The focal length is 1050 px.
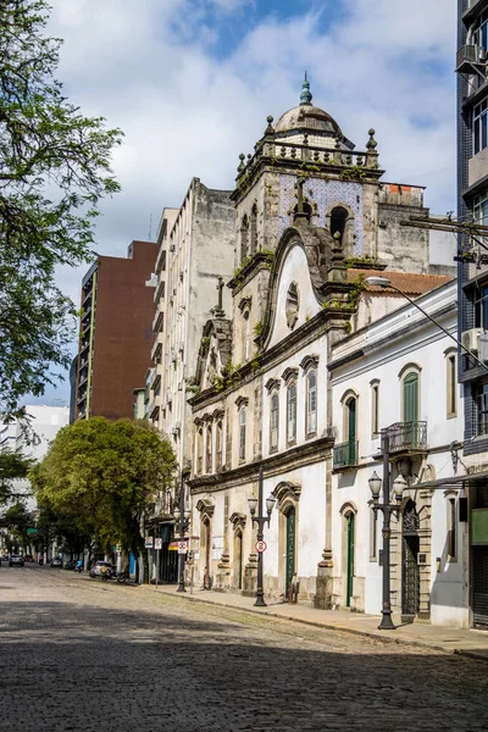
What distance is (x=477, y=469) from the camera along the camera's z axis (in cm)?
2519

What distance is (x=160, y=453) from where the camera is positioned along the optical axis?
59250mm

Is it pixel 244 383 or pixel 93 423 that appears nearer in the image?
pixel 244 383

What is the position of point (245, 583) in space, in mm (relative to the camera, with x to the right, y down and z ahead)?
(78, 9253, 44750)

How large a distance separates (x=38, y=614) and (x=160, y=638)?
26.2ft

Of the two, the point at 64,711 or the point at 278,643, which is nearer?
the point at 64,711

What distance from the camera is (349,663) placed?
1681 centimetres

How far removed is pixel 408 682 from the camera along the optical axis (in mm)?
14258

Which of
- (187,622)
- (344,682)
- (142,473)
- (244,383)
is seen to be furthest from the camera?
(142,473)

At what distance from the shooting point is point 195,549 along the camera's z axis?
182 feet

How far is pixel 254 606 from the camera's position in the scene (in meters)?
35.5

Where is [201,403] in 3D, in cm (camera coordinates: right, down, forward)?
(-227, 200, 5672)

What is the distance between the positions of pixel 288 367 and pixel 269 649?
22.9 metres

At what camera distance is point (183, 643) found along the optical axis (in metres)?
18.8

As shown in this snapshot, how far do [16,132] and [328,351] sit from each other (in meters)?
20.4

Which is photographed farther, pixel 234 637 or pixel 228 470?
pixel 228 470

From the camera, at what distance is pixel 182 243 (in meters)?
68.2

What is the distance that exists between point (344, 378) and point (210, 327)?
69.4 ft

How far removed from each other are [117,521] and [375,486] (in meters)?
34.7

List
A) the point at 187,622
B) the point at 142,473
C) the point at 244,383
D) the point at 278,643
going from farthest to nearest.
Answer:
1. the point at 142,473
2. the point at 244,383
3. the point at 187,622
4. the point at 278,643

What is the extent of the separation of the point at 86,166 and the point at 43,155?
774mm

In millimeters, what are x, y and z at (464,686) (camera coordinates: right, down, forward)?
(2999, 4362, 14344)

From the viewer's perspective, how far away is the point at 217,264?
64125 millimetres
